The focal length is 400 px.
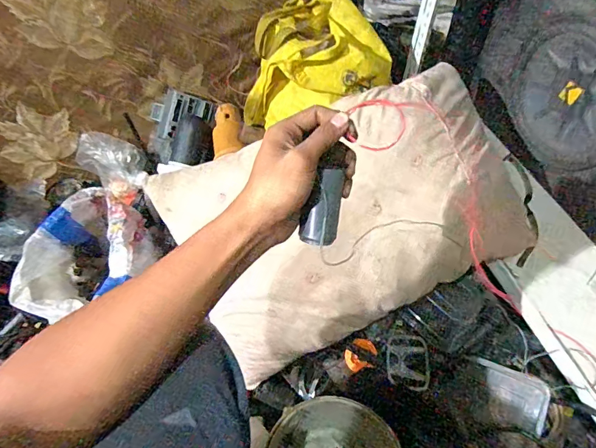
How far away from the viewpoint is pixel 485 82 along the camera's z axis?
32.46 inches

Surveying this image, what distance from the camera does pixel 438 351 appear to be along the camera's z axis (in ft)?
2.299

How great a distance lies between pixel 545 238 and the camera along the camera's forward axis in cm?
74.4

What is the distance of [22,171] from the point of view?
0.846 meters

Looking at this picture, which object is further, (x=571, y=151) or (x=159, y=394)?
(x=571, y=151)

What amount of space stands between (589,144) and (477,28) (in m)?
0.294

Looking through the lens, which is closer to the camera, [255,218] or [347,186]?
[255,218]

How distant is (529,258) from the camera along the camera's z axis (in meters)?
0.723

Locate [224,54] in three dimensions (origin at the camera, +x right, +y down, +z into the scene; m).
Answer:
(-0.157, -0.360, 0.856)

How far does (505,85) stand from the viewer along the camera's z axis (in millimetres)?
793

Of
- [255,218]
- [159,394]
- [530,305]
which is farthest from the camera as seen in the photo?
[530,305]

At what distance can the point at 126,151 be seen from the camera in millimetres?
847

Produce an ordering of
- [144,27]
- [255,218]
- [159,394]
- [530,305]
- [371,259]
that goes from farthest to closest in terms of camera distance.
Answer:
1. [144,27]
2. [530,305]
3. [371,259]
4. [159,394]
5. [255,218]

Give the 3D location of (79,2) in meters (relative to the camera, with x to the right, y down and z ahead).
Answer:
(-0.387, -0.393, 0.715)

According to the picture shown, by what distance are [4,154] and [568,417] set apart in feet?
3.732

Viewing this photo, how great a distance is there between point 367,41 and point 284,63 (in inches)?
6.66

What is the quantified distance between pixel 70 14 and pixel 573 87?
89.0 centimetres

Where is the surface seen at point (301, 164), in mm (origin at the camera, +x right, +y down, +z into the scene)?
(3, -50, 333)

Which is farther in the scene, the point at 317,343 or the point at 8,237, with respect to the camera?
the point at 8,237

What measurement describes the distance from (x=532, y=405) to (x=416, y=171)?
0.397 meters

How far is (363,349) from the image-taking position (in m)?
0.726

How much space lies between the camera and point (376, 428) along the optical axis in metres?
0.668

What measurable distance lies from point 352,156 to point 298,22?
0.490 m
